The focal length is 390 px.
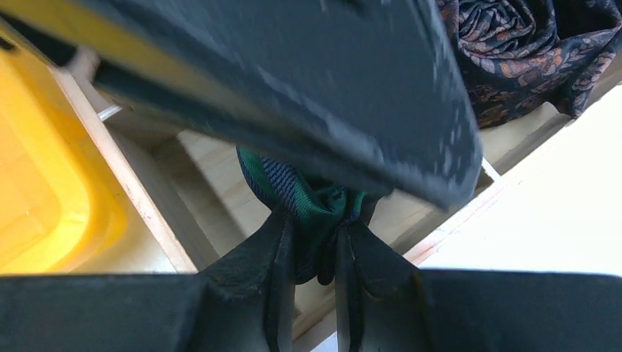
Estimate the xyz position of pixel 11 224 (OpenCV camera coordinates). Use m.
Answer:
(-0.141, 0.023, 0.184)

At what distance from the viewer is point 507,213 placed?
193 millimetres

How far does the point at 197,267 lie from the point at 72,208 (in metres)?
0.04

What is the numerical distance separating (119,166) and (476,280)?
5.44 inches

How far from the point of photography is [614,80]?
163 mm

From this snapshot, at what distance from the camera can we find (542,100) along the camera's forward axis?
6.90 inches

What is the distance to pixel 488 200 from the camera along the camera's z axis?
0.14 meters

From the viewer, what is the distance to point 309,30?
0.06m

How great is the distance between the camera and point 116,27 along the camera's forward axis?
0.142 ft

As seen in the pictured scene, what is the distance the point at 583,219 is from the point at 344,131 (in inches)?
7.59

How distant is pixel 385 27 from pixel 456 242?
0.502 feet

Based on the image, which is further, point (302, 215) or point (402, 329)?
point (302, 215)

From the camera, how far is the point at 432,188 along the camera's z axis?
6.5cm

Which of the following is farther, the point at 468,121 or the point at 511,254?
the point at 511,254

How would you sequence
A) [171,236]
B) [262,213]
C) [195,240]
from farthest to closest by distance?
[262,213], [195,240], [171,236]

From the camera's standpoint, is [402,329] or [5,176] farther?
[5,176]

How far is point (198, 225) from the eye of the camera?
18.4 cm

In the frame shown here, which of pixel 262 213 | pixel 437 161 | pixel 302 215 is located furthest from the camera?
pixel 262 213

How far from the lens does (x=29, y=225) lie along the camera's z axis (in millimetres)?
185

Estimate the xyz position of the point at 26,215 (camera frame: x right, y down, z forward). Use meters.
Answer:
(-0.135, 0.018, 0.185)

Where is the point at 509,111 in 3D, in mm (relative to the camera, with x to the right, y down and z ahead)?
(92, -30, 174)

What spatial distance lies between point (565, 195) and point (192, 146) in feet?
0.63

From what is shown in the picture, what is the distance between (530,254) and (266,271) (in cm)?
16.2
